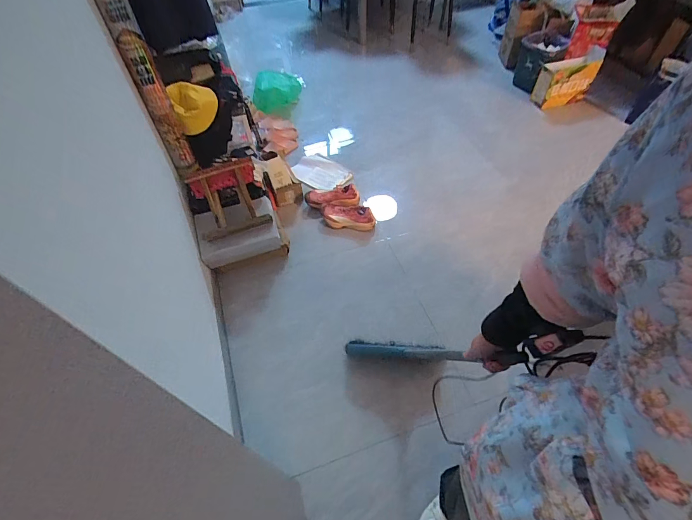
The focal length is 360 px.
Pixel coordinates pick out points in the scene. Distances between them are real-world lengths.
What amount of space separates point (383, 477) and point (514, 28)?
8.054 feet

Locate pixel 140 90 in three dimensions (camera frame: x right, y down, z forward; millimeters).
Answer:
(-683, -563, 1189)

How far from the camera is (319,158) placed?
6.379ft

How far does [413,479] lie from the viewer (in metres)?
1.116

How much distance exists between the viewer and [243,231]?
1367 millimetres

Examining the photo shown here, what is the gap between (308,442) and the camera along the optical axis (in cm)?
117.2

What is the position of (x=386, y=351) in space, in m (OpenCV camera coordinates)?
(0.143, 0.321, 1.255)

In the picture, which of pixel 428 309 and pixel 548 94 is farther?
pixel 548 94

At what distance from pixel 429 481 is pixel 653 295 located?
1152 mm

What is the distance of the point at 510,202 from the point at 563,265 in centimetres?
171.7

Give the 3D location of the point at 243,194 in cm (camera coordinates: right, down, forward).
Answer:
(-41.8, -26.6, 145.2)

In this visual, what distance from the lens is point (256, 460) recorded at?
1.119 meters

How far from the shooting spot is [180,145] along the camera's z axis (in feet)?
4.454

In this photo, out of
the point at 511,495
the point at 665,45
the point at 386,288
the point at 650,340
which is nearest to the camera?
the point at 650,340

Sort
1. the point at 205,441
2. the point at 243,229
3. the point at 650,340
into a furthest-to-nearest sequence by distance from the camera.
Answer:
the point at 243,229 → the point at 205,441 → the point at 650,340

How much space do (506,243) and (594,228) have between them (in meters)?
1.510

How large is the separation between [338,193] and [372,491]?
1.215 meters

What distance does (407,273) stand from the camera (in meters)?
1.559

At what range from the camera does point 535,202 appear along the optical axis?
181.1 cm

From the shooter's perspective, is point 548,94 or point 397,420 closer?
point 397,420

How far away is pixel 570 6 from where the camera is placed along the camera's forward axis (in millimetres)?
2009

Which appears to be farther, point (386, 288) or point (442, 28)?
point (442, 28)

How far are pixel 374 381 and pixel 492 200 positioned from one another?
1.138 m
